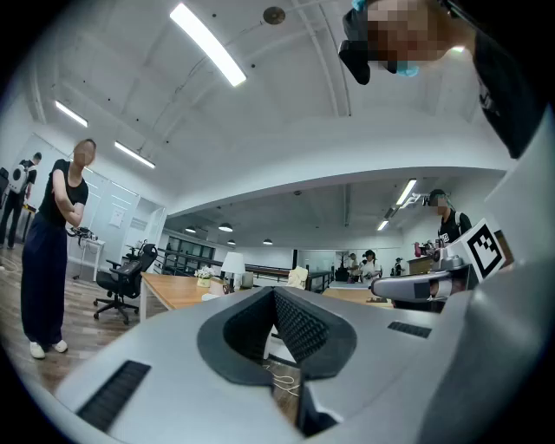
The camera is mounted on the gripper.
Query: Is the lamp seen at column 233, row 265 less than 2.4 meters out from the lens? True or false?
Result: True
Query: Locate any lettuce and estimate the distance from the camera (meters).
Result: No lettuce in view
